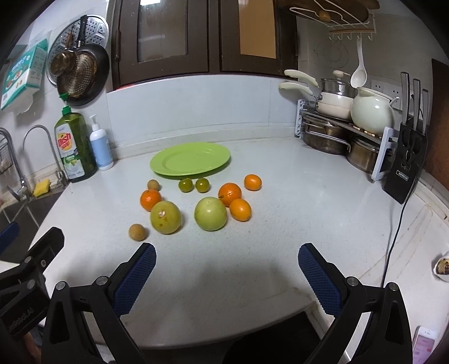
Input: For the slowest grab of the green dish soap bottle at pixel (84, 165), should the gripper parked at the right or left edge of the picture be used? Format: JSON
Output: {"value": "right"}
Input: A speaker who always confuses left and right asks for 'the right one' of the large green round fruit at pixel (211, 215) and the green dish soap bottle at pixel (84, 165) in this picture. Which do they actually want, the large green round fruit at pixel (211, 215) or the green dish soap bottle at pixel (84, 165)? Format: JSON
Output: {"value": "the green dish soap bottle"}
Input: Suppose a leash fixed at the camera lets a toy go as far as the large green round fruit at pixel (211, 215) at most. Could the toy get to the green dish soap bottle at pixel (84, 165)? Format: JSON
Output: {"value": "no"}
